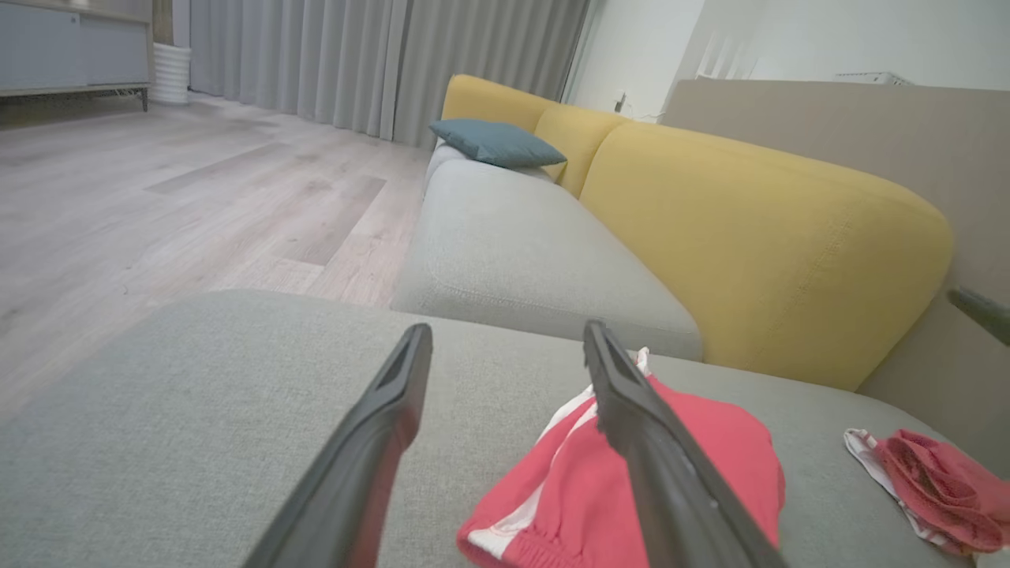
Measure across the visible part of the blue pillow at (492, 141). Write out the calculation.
Actual size ≈ 64.5 cm
Edge pixels: (430, 126), (566, 160)
Size in pixels = √((566 − 430)² + (160 − 126)²) = 140 px
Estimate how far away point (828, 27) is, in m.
1.260
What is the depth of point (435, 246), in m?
0.714
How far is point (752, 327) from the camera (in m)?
0.690
